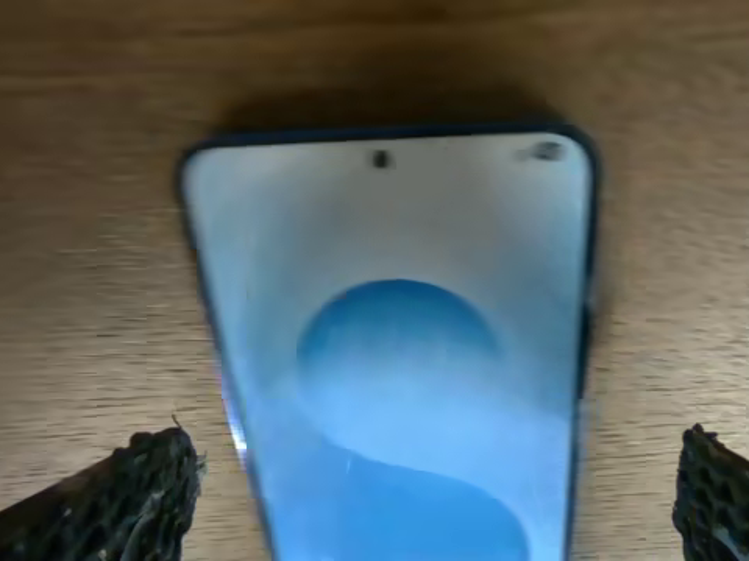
With depth held fixed, what translation aligns the gripper with the phone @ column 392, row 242, in centimeters? Digits only. Count left and up as positive.

[1.0, 3.6]

How much reach is still needed along the approach axis to get level with the phone, in centimeters? Digits only.

2.1

